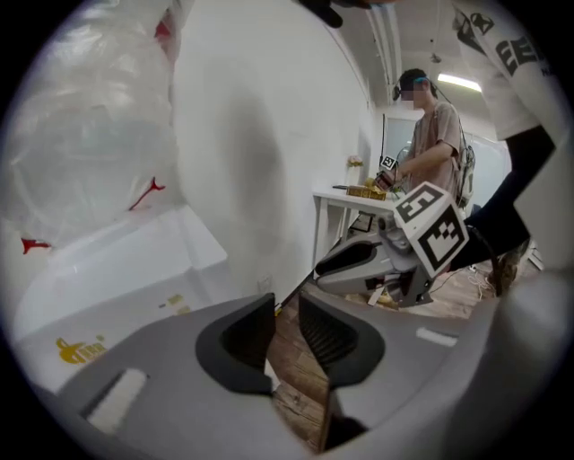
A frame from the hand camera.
Which is closer to the camera if you compare the spot at (186, 136) and the white table seen at (345, 198)? The spot at (186, 136).
Tell me the distance between the white table seen at (345, 198) and the spot at (389, 287). Use cm. A rough figure will do. 63 centimetres.
In this picture, how far from the camera is the spot at (289, 231), in cm? A rough figure will do. 70 centimetres.
What is the depth separation between the spot at (389, 287) and the spot at (269, 111), the farther of the two, in cm? A rough figure will do. 26 centimetres.
What is the distance between the camera and the spot at (354, 217), in cm? A rough figure will do. 218 centimetres.
the depth at the spot at (262, 322), in cm? A rough figure will do. 8 centimetres.
If I drew a straight line from the spot at (186, 136) to the spot at (247, 163), how long would it be, in cm? A rough figure will do. 20 centimetres.
